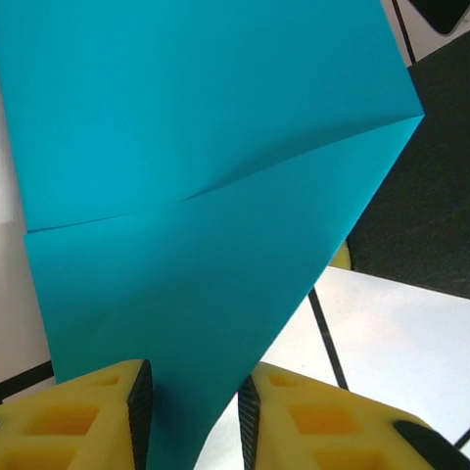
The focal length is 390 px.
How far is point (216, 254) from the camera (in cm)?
9.1
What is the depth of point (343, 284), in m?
0.141
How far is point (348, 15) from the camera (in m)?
0.079
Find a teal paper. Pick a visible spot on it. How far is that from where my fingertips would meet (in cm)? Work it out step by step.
Where the fingertips would meet: at (195, 378), depth ≈ 9.4 cm
Teal paper: at (204, 146), depth ≈ 9.7 cm
Ahead = object depth - fingertip depth = 9.7 - 9.4 = 0.3 cm
Right of the fingertips ≈ 0.2 cm
Down from the fingertips ≈ -5.7 cm
Straight-line distance = √(ahead² + right² + down²) = √(0.3² + 0.2² + (-5.7)²) = 5.7 cm
